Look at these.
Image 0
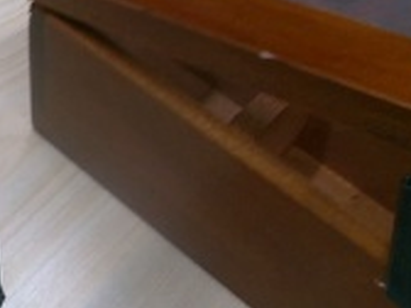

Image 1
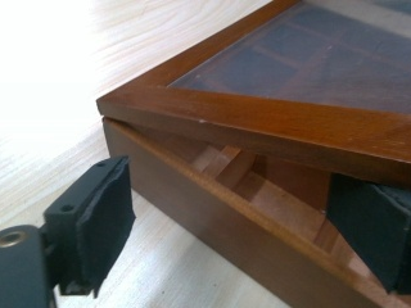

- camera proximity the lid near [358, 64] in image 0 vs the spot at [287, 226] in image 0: The lid near [358, 64] in image 0
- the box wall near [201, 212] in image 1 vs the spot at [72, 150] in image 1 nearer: The box wall near [201, 212] in image 1
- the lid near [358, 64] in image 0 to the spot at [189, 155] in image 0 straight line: 0.053 m
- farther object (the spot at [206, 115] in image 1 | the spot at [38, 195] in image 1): The spot at [38, 195] in image 1
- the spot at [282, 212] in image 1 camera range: 0.181 m
